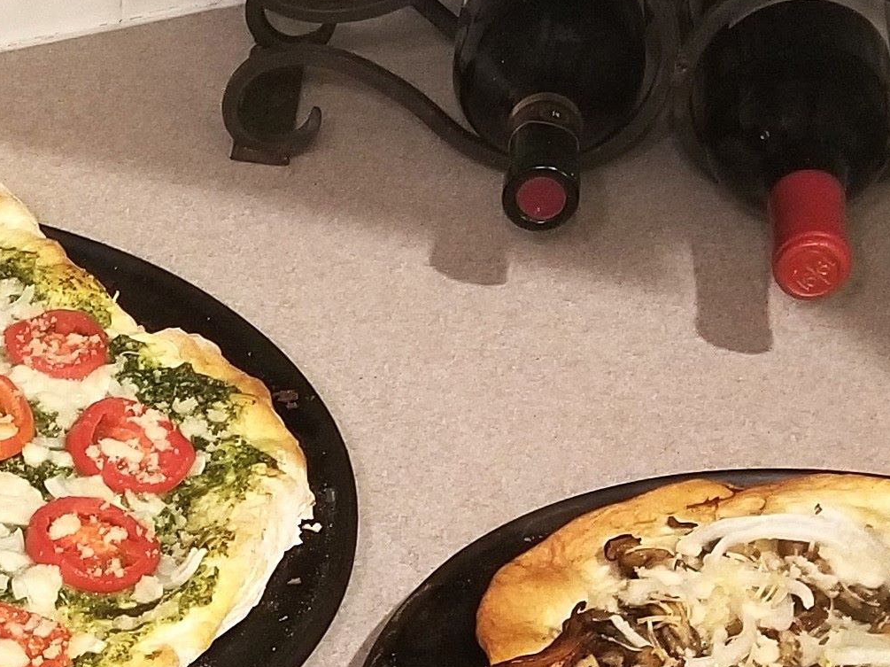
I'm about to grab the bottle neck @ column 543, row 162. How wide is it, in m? The bottle neck @ column 543, row 162 is roughly 0.028 m across.
